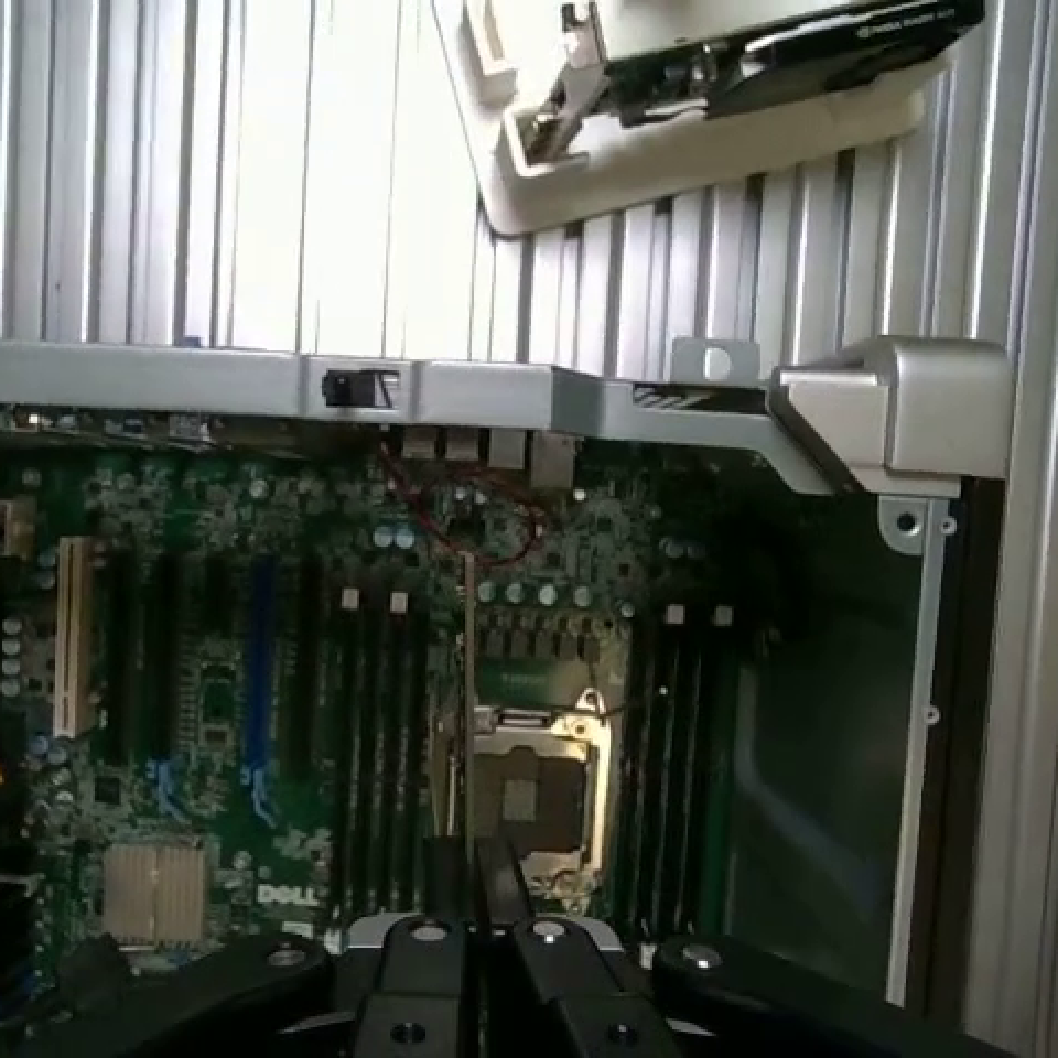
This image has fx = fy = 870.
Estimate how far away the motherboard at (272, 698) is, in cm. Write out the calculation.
Actual size ≈ 31.6 cm
Opposite edges: (6, 716), (721, 668)
Size in the image = √((721 - 6)² + (716 - 668)²) = 717 px
Depth = focal length × actual size / size in the image = 870 × 31.6 / 717 = 38.3 cm
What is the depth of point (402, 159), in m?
0.391
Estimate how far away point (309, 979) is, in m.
0.098
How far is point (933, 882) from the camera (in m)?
0.229
